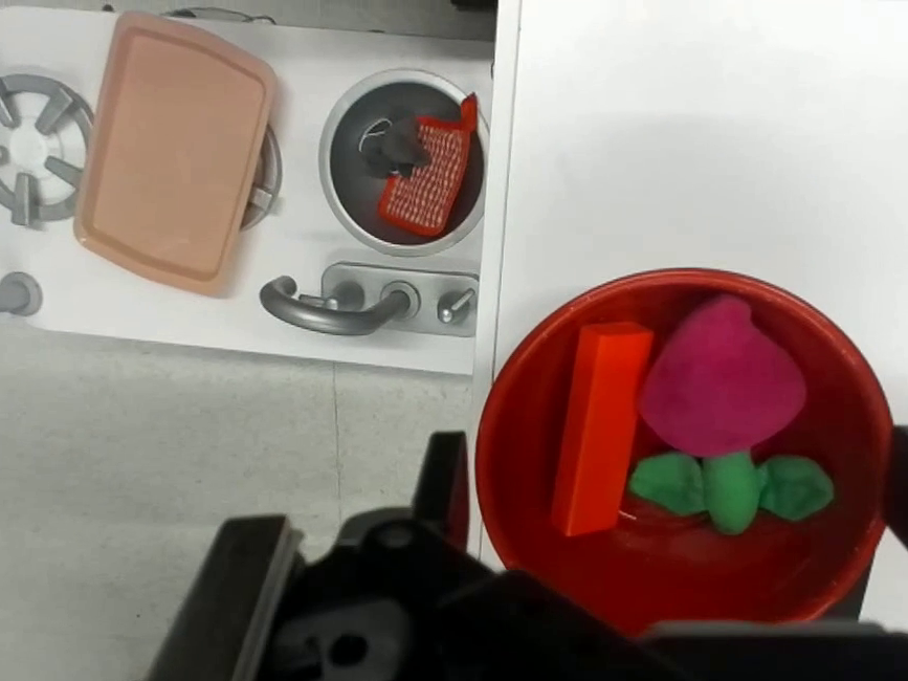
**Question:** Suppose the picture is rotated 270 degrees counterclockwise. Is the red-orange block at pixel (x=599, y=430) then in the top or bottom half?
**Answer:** bottom

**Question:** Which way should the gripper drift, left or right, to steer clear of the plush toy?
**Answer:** left

